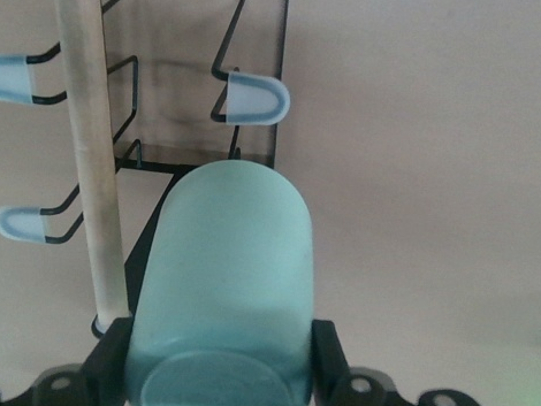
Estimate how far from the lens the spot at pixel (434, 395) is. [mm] 111 mm.
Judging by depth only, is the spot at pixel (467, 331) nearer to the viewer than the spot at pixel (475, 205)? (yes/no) No.
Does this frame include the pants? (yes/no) No.
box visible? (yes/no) No.
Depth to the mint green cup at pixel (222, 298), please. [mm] 130 mm.
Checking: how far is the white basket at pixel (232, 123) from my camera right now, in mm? Not in view.
